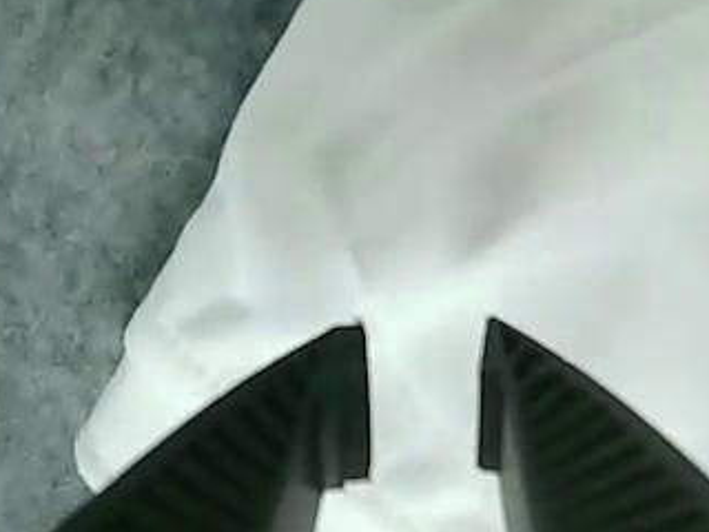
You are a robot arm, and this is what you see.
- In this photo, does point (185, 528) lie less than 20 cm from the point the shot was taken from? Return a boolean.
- True
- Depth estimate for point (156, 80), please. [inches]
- 6.7 in
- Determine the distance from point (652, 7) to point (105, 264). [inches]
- 4.1 in
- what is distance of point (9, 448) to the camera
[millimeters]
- 202 mm
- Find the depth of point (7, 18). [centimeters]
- 17.3 cm
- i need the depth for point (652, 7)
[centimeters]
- 14.6 cm
